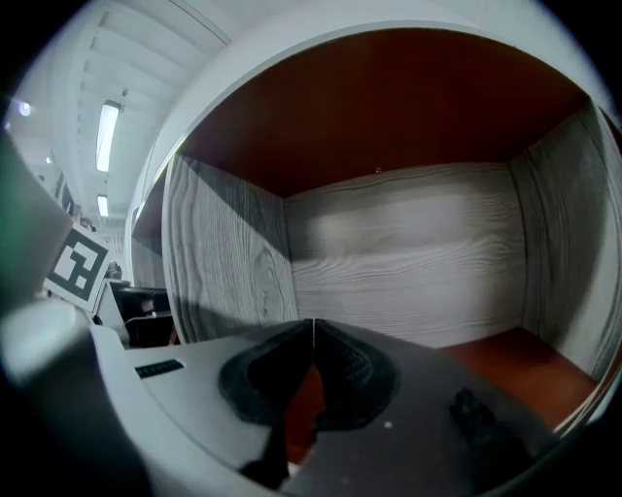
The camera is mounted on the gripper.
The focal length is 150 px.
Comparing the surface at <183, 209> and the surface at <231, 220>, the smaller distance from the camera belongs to the surface at <183, 209>.
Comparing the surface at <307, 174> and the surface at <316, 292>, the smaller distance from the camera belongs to the surface at <307, 174>.
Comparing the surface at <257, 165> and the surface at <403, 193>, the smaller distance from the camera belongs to the surface at <257, 165>.
